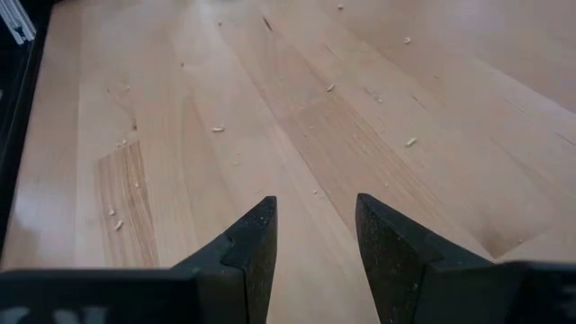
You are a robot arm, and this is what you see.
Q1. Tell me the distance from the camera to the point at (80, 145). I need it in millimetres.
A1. 221 millimeters

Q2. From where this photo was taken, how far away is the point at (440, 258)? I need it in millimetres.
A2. 62 millimeters

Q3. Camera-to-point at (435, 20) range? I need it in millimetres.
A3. 233 millimeters

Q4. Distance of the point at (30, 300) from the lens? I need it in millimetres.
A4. 35 millimeters

